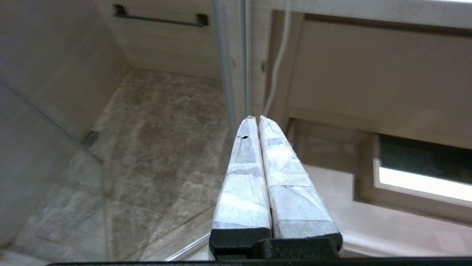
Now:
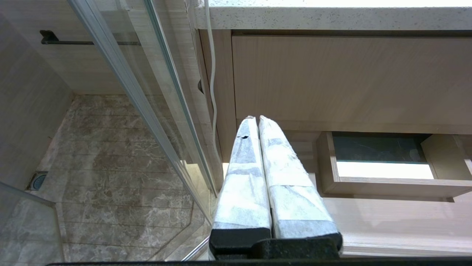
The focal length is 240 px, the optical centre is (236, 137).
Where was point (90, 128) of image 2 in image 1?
[140, 99]
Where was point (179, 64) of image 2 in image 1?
[250, 41]
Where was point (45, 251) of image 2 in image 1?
[90, 201]
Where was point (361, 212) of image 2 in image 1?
[397, 222]
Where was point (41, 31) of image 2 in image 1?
[114, 5]
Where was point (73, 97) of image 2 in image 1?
[128, 69]
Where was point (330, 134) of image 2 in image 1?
[377, 137]
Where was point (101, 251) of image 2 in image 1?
[136, 211]
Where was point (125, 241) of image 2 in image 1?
[158, 206]
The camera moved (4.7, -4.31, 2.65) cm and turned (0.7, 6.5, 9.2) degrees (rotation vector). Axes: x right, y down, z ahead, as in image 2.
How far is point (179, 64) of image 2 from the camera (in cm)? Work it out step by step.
Match in image 1: (250, 41)
Lens distortion: small
Without the rotation = (250, 41) rotated by (-0.7, -6.5, -9.2) degrees = (208, 45)
Shift in x = 208 - 179 = 29 px
Pixels from centre = 208 - 236 = -28 px
Depth = (focal length · move right - pixels from centre · move ahead) / shift = (240 · 4.7 - (-28) · 2.65) / 29 = (1128 - (-74.2)) / 29 = 1202.2 / 29 = 41.5 cm
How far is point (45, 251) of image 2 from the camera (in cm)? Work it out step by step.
Match in image 1: (90, 201)
Lens distortion: small
Without the rotation = (90, 201) rotated by (-0.7, -6.5, -9.2) degrees = (63, 236)
Shift in x = 63 - 45 = 18 px
Pixels from centre = 63 - 236 = -173 px
Depth = (focal length · move right - pixels from centre · move ahead) / shift = (240 · 4.7 - (-173) · 2.65) / 18 = (1128 - (-458.45)) / 18 = 1586.45 / 18 = 88.1 cm
